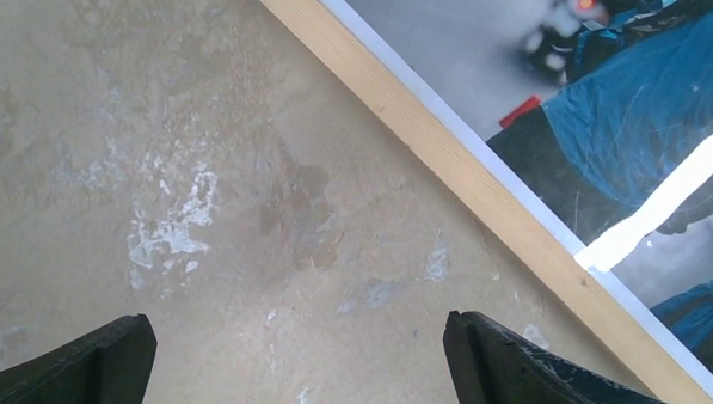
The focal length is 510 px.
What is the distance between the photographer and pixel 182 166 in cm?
28.1

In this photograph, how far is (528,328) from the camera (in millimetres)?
288

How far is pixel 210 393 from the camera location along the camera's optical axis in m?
0.283

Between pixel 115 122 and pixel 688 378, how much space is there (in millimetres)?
345

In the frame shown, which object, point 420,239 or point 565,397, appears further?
point 420,239

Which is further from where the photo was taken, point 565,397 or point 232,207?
point 232,207

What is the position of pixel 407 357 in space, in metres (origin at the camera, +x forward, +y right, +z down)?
(0.287, 0.029, 0.088)

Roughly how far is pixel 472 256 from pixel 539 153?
66 mm

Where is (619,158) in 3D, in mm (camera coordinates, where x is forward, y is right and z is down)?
(283, 140, -23)

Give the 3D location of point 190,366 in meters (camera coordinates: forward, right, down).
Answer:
(0.283, -0.095, 0.094)

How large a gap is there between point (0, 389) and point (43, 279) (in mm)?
229

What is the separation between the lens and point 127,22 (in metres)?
0.279

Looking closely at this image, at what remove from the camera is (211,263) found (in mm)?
282

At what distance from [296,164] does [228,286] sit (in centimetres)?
7.8

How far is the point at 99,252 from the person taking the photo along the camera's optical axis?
0.280 metres

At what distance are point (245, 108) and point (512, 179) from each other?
0.493ft

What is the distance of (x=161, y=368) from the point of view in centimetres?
28.2

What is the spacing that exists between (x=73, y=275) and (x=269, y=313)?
0.114 metres

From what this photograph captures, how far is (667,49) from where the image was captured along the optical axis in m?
0.278

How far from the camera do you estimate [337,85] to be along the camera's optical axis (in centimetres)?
28.3
